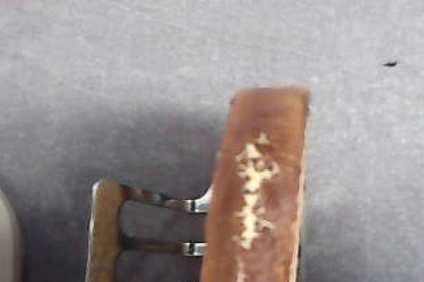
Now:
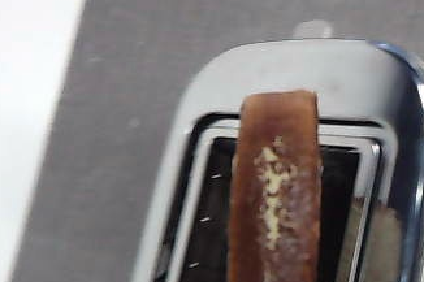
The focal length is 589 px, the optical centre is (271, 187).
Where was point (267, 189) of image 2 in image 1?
moved
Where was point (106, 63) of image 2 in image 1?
out of view
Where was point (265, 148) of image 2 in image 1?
moved
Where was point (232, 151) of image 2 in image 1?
out of view
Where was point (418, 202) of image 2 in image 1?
out of view
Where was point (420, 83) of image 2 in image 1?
out of view
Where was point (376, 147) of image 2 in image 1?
out of view
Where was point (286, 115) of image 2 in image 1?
moved
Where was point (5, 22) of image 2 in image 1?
out of view
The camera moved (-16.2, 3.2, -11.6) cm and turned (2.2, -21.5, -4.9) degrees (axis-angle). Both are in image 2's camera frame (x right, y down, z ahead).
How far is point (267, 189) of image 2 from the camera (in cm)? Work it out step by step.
Same point in image 1: it moved, so can't triangulate
Depth by eye ≈ 10.5 cm
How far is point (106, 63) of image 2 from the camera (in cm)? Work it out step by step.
Same point in image 1: out of view, so can't triangulate
Depth by eye ≈ 65.3 cm
